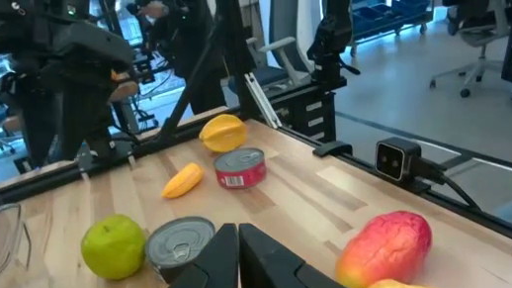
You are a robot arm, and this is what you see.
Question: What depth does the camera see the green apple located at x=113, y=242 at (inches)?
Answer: Roughly 14.1 in.

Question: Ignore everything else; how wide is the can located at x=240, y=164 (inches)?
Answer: Roughly 3.1 in.

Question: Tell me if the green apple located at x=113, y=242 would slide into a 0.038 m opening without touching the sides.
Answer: No.

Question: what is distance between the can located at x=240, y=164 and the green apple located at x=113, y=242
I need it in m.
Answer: Roughly 0.237 m.

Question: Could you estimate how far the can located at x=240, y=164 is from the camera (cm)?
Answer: Roughly 50.8 cm.

